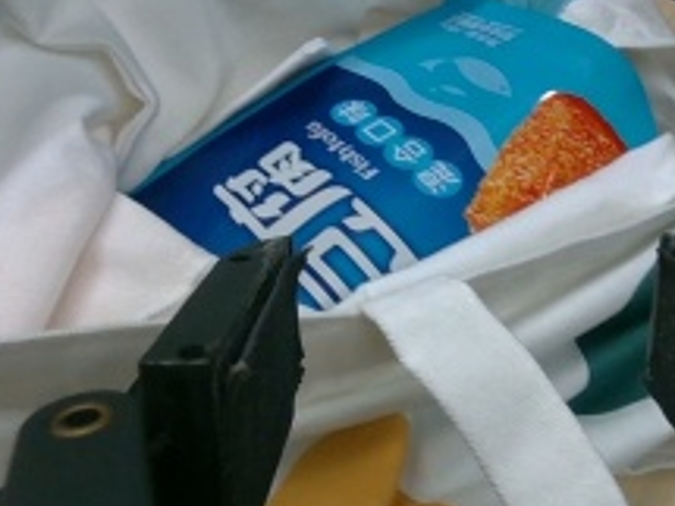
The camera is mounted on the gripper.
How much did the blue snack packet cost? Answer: Can't tell from the photo
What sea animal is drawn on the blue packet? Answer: A fish
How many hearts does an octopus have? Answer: An octopus has three hearts.
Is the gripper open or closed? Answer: Open
Distance from camera to pixel (356,422): does it exceed 9 cm? Answer: yes
